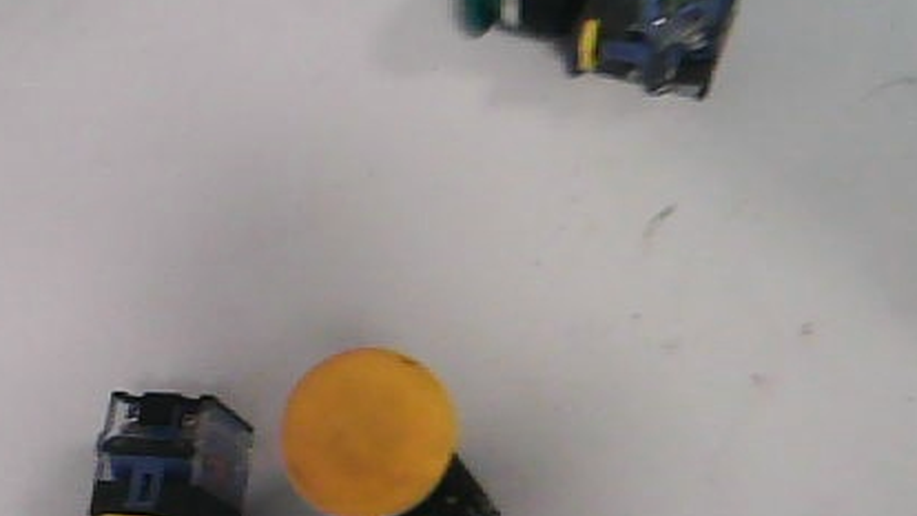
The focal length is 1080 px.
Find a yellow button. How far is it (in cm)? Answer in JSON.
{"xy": [368, 419], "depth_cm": 23.5}
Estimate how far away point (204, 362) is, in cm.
32.6
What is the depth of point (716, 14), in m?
0.307
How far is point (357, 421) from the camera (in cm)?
23.5
